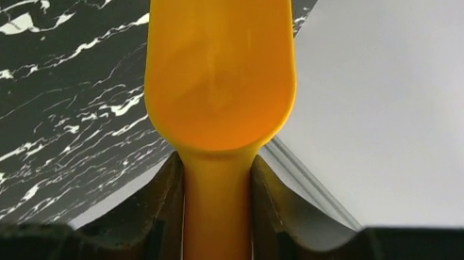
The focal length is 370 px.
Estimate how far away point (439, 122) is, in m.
0.53
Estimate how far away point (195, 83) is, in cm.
11.4
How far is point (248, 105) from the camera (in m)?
0.11
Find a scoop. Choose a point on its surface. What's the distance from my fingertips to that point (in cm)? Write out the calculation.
Where the fingertips would meet: pixel (211, 138), depth ~ 14.9 cm
Scoop: pixel (220, 48), depth ~ 11.5 cm
Forward = object depth - fingertip depth = 11.5 - 14.9 = -3.4 cm
Right of the fingertips ~ 0.3 cm
Down from the fingertips ~ -3.2 cm
Distance = sqrt(forward**2 + right**2 + down**2) = sqrt((-3.4)**2 + 0.3**2 + (-3.2)**2) = 4.7 cm
